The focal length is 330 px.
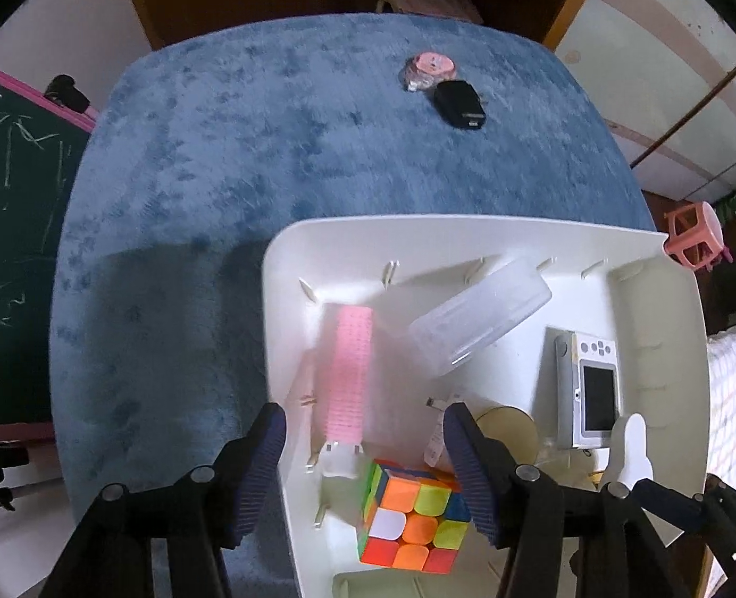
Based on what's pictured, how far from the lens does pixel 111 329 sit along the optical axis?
195mm

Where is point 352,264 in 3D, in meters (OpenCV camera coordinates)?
(-0.009, -0.020, 0.185)

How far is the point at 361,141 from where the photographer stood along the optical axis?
0.25 metres

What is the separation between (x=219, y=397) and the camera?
0.19 meters

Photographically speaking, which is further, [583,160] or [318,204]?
[583,160]

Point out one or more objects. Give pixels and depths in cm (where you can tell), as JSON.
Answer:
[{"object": "colourful puzzle cube", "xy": [414, 519], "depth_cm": 13.6}, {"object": "round tan disc", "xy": [507, 431], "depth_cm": 15.8}, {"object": "blue cloth", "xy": [254, 157], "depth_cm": 23.9}, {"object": "clear plastic case", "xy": [478, 317]}, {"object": "white bin", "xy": [680, 375]}, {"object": "black charger", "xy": [459, 104], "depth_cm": 25.1}]

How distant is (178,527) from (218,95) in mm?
347

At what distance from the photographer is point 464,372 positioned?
0.21m

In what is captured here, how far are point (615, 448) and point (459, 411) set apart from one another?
0.16 metres

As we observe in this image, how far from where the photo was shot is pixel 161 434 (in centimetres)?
18.1

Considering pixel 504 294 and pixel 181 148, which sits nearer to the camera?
pixel 504 294

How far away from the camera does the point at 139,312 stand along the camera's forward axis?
0.20 m

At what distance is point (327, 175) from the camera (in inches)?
9.41

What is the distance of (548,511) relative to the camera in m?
0.05

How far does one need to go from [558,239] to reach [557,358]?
9.4 centimetres

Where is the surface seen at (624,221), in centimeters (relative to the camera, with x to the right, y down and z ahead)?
(27.2, -8.9, 26.2)

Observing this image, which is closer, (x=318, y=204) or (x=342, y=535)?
(x=342, y=535)

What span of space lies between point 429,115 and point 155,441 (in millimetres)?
350
